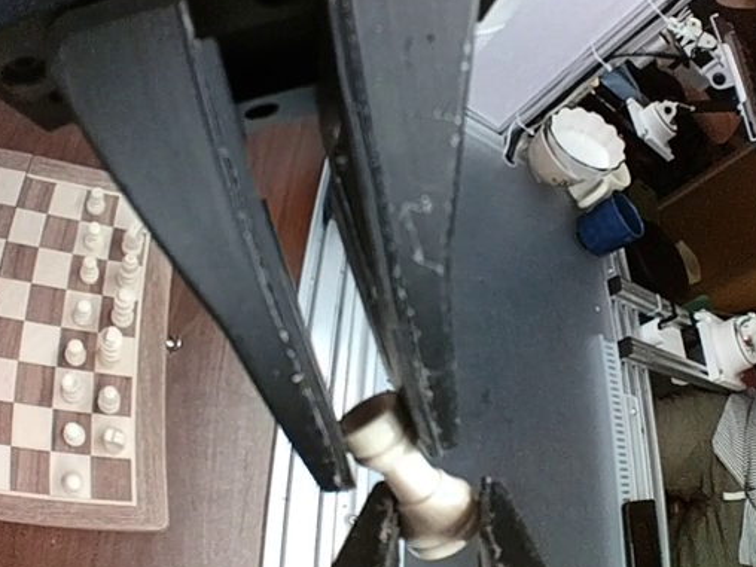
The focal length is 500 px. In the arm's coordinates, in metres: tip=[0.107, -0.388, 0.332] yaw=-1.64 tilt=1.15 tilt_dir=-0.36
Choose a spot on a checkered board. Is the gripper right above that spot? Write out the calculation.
Checkered board: pixel (18, 219)
Where the gripper would land: (438, 504)
Error right in the picture ~ -0.208 m
Error up in the picture ~ 0.179 m
Picture right, in the arm's axes = (cos(yaw), sin(yaw)) = (cos(-1.64), sin(-1.64)) = (-0.069, -0.998)
Picture up, in the arm's axes = (-sin(yaw), cos(yaw)) = (0.998, -0.069)
Move = error right * picture right + error up * picture up = -0.208 * (-0.069, -0.998) + 0.179 * (0.998, -0.069) = (0.193, 0.195) m
New position = tip + move = (0.107, -0.388) + (0.193, 0.195) = (0.300, -0.193) m
Distance to move = sqrt(0.193**2 + 0.195**2) = 0.274 m
Lined up (within 0.02 m)? 0.274 >= 0.02, so no
